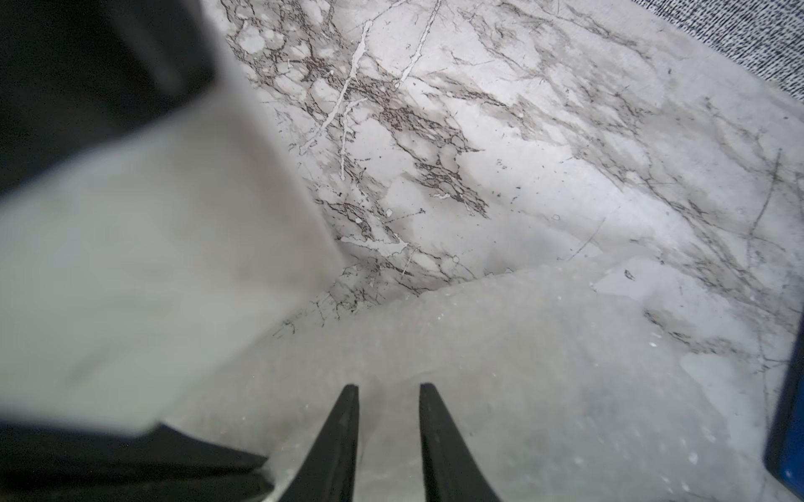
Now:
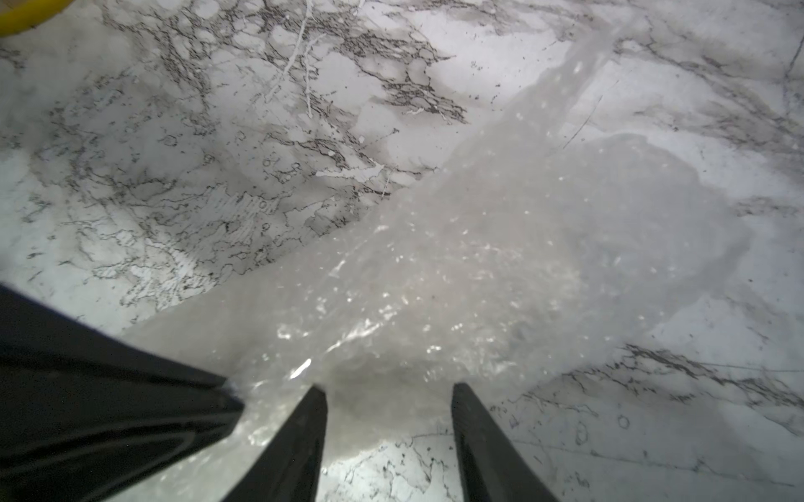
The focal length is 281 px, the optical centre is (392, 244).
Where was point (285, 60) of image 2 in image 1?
[324, 116]
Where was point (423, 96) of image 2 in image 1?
[451, 183]
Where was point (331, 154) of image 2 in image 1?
[358, 222]
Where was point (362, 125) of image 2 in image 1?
[391, 198]
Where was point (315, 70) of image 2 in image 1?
[353, 133]
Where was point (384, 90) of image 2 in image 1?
[415, 169]
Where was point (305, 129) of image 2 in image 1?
[336, 191]
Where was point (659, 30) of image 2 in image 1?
[657, 168]
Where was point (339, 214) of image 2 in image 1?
[359, 285]
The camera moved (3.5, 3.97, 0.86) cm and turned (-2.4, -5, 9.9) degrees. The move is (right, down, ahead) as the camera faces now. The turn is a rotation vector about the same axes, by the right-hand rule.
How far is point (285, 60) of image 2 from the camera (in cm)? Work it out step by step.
Same point in image 1: (324, 116)
Lens distortion: small, but non-square pixels can throw off triangulation
Depth ≈ 23.8 cm
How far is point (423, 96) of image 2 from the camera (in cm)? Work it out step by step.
Same point in image 1: (451, 183)
Lens distortion: small, but non-square pixels can throw off triangulation
Depth ≈ 21.7 cm
